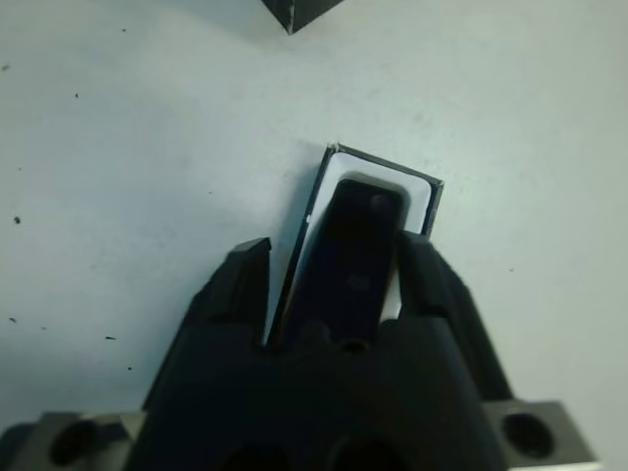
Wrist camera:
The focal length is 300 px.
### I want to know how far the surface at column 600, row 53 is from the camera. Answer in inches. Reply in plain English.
Estimated at 6.5 inches.

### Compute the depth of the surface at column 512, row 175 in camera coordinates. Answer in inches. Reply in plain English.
Roughly 6.0 inches.

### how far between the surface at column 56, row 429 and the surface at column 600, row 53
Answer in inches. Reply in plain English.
Close to 10.9 inches.

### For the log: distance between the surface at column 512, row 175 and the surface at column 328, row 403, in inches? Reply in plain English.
About 6.1 inches, straight-line.

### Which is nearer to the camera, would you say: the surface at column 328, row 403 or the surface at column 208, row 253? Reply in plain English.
the surface at column 328, row 403

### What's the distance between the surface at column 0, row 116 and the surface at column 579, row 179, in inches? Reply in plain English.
Estimated: 10.8 inches.

